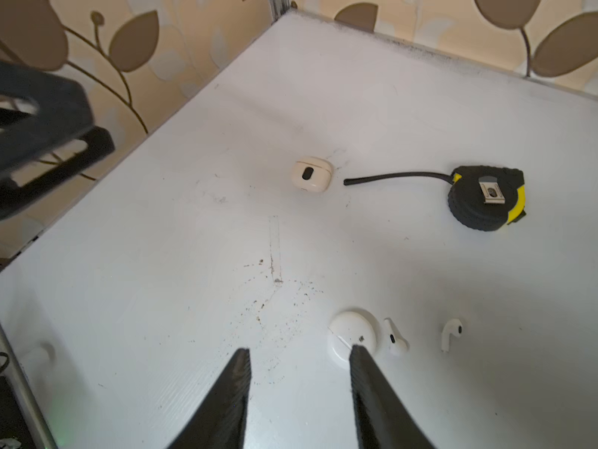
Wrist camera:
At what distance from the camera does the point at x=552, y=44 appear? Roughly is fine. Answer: It's about 35 cm away.
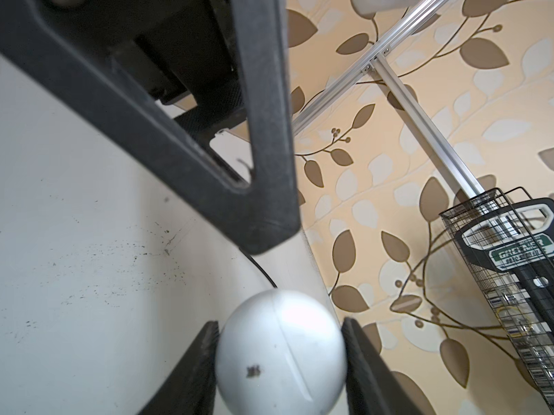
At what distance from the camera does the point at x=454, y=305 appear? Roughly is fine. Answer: It's about 51 cm away.
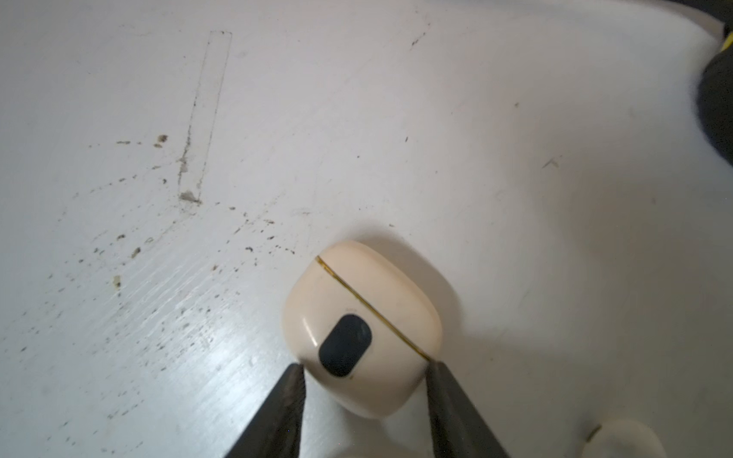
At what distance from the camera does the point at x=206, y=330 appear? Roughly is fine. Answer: It's about 12 cm away.
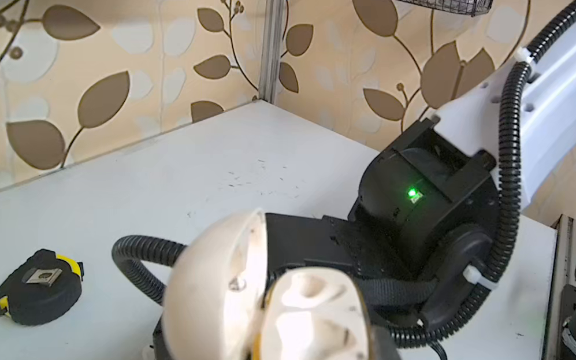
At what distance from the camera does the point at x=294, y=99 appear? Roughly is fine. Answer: It's about 102 cm away.
